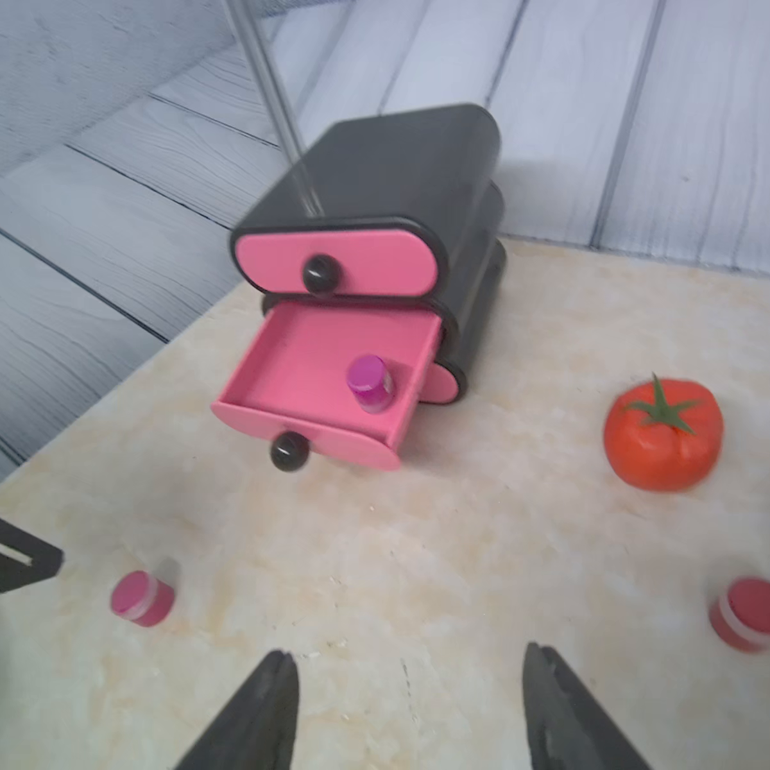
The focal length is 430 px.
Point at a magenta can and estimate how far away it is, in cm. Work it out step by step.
Pixel: (371, 386)
Edge pixels: (356, 358), (386, 407)
Span in the image = sqrt((386 - 356)**2 + (407 - 358)**2) = 57 px
Real span ~ 4.1 cm
Distance from the camera = focal length * real span / span in the image = 430 * 4.1 / 57 = 30.9 cm
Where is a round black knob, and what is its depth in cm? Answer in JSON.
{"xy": [289, 447], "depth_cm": 32.1}
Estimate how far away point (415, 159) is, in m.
0.328
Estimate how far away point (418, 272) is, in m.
0.313
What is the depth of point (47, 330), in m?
0.543
